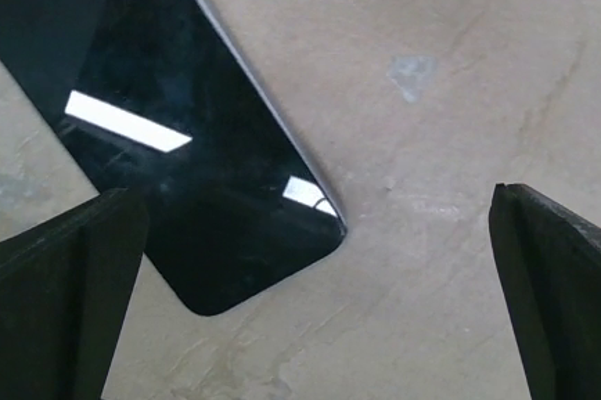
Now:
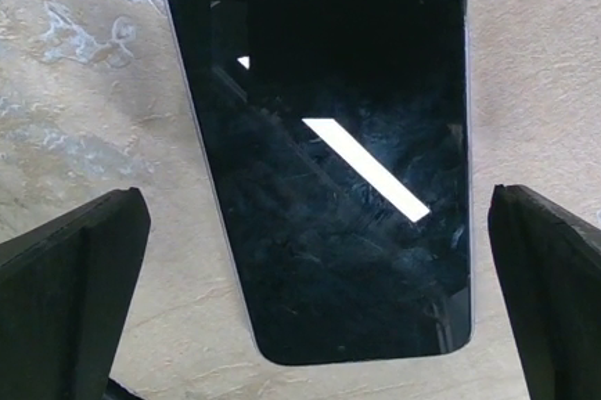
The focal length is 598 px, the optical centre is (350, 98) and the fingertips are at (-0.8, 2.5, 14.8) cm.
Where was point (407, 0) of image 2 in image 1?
out of view
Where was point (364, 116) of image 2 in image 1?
[150, 65]
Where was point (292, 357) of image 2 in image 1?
[219, 306]
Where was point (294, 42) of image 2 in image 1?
[74, 33]
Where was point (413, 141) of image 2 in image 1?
[196, 68]
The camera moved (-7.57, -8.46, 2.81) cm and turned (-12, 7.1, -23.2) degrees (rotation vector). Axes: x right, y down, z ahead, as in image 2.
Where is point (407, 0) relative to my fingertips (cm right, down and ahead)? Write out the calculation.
In image 1: out of view, so can't triangulate
Estimated depth ≈ 13.8 cm
Right of the camera = (x - centre x) × depth / focal length = (407 - 350) × 13.8 / 598 = 1.3 cm
Down from the camera = (y - centre y) × depth / focal length = (0 - 98) × 13.8 / 598 = -2.3 cm
From the fingertips = (right, down, depth) - fingertips = (1.3, -2.3, 13.8) - (-0.8, 2.5, 14.8) = (2.1, -4.8, -1.0) cm
Would closing now pinch that exact spot? no
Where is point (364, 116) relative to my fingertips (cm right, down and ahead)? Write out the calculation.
In image 1: (150, 65)
Lens distortion: small
Corrected for the turn = (150, 65) rotated by (12, -7.1, 23.2) degrees = (112, -167)
Disparity in y = -167 - 116 = -283 px
Pixels from centre = -167 - 98 = -265 px
Depth = (focal length × move down - pixels from centre × move ahead) / disparity = (598 × (-8.46) - (-265) × 2.81) / (-283) = (-5059.08 - (-744.65)) / (-283) = -4314.43 / (-283) = 15.2 cm
Right of the camera = (x - centre x) × depth / focal length = (364 - 350) × 15.2 / 598 = 0.4 cm
Down from the camera = (y - centre y) × depth / focal length = (116 - 98) × 15.2 / 598 = 0.5 cm
From the fingertips = (right, down, depth) - fingertips = (0.4, 0.5, 15.2) - (-0.8, 2.5, 14.8) = (1.2, -2.0, 0.4) cm
Would closing now pinch that exact spot? no
